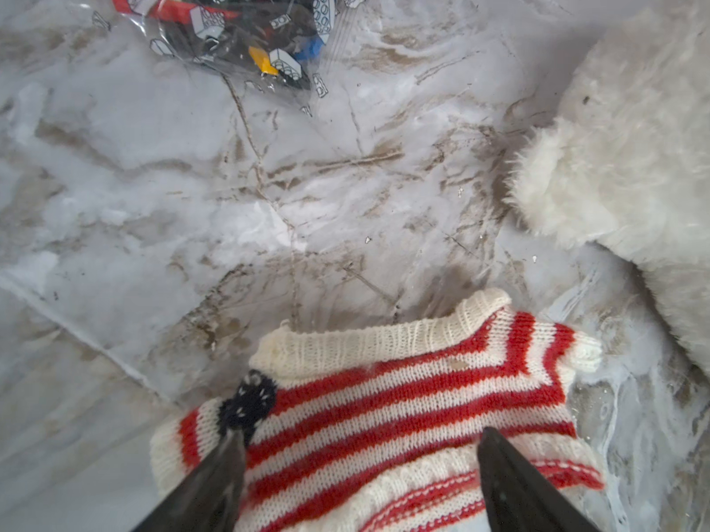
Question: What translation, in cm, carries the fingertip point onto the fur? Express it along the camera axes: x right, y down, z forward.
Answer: [13.6, -9.3, 4.1]

